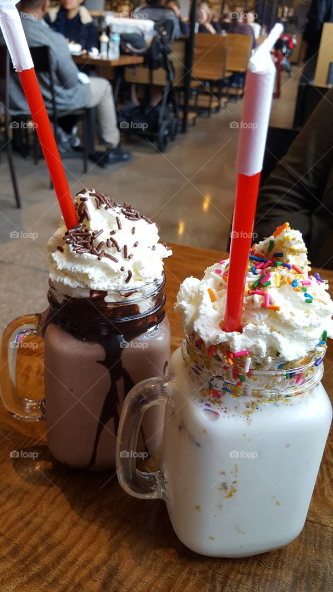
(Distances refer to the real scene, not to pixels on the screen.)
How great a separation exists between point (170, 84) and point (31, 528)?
4469mm

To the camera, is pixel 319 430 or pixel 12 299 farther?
pixel 12 299

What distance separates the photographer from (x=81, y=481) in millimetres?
657

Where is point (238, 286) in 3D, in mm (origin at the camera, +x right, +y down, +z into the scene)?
(60, -8, 441)

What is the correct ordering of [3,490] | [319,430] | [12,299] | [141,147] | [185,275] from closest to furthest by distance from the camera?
[319,430], [3,490], [185,275], [12,299], [141,147]

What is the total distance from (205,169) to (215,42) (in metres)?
2.41

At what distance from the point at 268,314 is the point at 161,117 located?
14.8ft

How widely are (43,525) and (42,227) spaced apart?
2.54 m

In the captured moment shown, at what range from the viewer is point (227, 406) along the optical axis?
50 cm

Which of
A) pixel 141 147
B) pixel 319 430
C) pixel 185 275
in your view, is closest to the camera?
pixel 319 430

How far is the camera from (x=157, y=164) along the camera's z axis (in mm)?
4412

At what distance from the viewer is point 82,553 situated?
0.57 meters

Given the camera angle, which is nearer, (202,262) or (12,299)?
(202,262)

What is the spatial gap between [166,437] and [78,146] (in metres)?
4.48

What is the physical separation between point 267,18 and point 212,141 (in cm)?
390

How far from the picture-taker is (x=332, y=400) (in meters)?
0.81

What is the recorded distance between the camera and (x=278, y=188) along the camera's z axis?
64.3 inches

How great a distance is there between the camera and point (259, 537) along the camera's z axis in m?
0.55

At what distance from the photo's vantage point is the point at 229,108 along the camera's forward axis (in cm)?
716

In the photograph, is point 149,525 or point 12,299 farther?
point 12,299

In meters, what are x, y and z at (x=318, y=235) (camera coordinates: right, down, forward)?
(0.45, -0.18, 1.59)

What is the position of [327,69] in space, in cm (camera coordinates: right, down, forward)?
(84, -118, 281)

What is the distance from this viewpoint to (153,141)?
5112 millimetres
